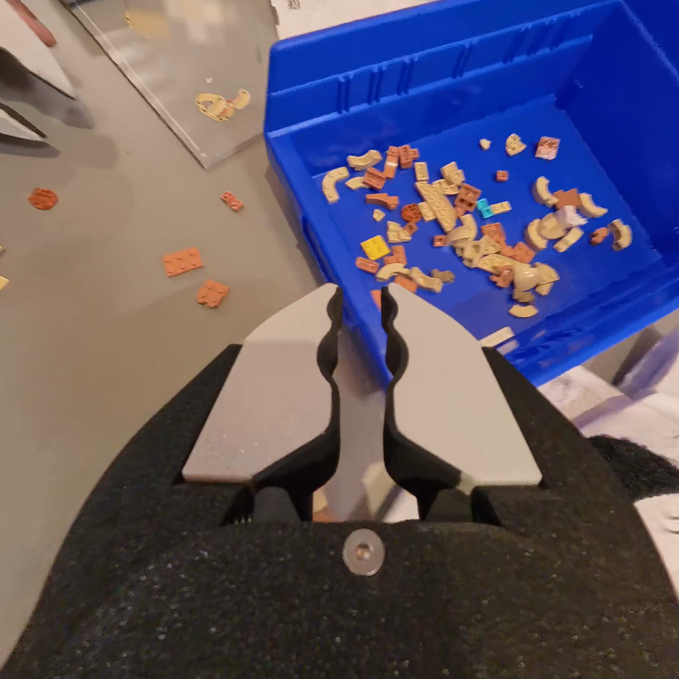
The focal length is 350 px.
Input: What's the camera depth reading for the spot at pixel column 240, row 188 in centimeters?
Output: ~26.8 centimeters.
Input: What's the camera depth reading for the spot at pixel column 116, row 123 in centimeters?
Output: ~27.0 centimeters.
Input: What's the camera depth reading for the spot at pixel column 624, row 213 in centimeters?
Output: ~28.3 centimeters.
